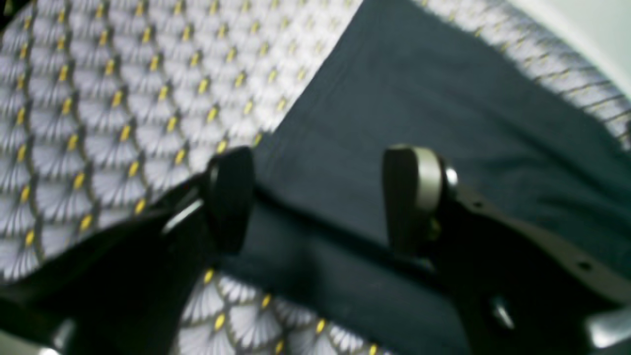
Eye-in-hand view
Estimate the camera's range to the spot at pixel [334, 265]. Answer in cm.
Roughly 19 centimetres from the viewpoint.
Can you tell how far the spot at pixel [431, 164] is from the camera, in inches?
Close to 3 inches.
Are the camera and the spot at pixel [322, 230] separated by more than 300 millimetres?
No
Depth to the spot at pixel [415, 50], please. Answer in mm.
The camera is 294 millimetres from the spot at pixel [415, 50].
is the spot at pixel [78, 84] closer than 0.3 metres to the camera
Yes
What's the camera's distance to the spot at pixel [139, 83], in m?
About 0.20 metres from the camera.
